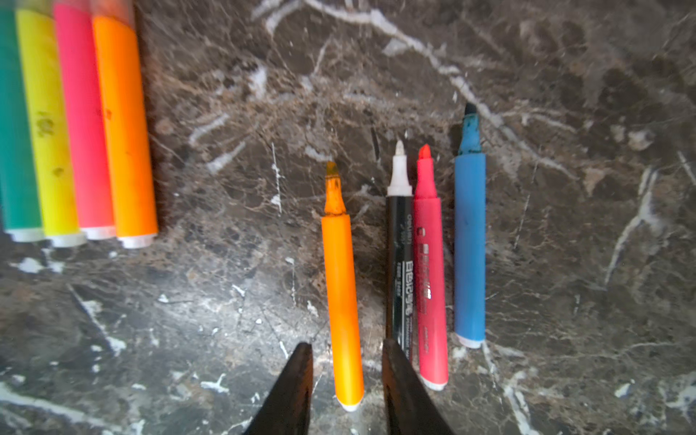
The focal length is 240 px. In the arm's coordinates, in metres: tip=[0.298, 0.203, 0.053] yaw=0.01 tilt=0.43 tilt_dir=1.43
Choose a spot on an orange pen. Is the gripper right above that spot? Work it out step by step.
Orange pen: at (339, 266)
Spot straight below the gripper: (344, 322)
Offset right in the image ~ -0.002 m
Offset up in the image ~ 0.026 m
Image right, in the arm's axes = (cos(yaw), sin(yaw)) = (cos(0.01), sin(0.01)) = (1.000, 0.010)
Image up, in the arm's axes = (-sin(yaw), cos(yaw)) = (-0.010, 1.000)
Move = offset right * image right + offset up * image up = -0.002 * (1.000, 0.010) + 0.026 * (-0.010, 1.000) = (-0.002, 0.026) m
Target = tip + move = (0.298, 0.203) + (-0.002, 0.026) = (0.296, 0.229) m
Length of the move = sqrt((-0.002)**2 + 0.026**2) = 0.026 m
Lined up (within 0.02 m)? 0.026 >= 0.02, so no
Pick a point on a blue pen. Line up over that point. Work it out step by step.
Blue pen: at (469, 162)
Spot straight below the gripper: (344, 322)
Offset right in the image ~ 0.066 m
Offset up in the image ~ 0.075 m
Image right, in the arm's axes = (cos(yaw), sin(yaw)) = (cos(0.01), sin(0.01)) = (1.000, 0.010)
Image up, in the arm's axes = (-sin(yaw), cos(yaw)) = (-0.010, 1.000)
Move = offset right * image right + offset up * image up = 0.066 * (1.000, 0.010) + 0.075 * (-0.010, 1.000) = (0.065, 0.076) m
Target = tip + move = (0.298, 0.203) + (0.065, 0.076) = (0.363, 0.279) m
Length of the move = sqrt(0.065**2 + 0.076**2) = 0.100 m
Lined up before the move (within 0.02 m)? 0.100 >= 0.02, so no
